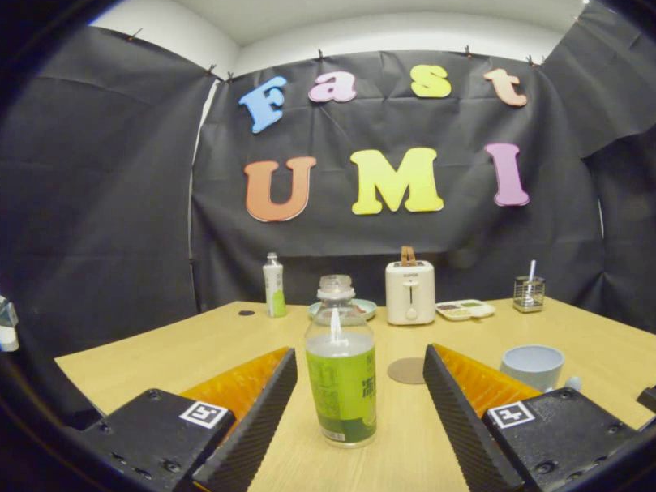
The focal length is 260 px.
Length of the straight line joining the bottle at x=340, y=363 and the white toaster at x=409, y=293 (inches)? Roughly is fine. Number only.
17
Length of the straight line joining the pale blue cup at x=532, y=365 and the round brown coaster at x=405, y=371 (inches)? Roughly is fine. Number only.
8
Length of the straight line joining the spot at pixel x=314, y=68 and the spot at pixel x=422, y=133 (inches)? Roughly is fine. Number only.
28
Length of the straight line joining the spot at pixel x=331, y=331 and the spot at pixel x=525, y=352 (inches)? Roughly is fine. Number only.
9
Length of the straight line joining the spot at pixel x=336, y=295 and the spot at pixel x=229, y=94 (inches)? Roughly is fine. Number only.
57
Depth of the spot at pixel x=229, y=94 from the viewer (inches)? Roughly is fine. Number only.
43
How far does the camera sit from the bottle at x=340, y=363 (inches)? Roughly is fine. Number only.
7
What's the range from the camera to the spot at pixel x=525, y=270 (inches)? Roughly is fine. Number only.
29
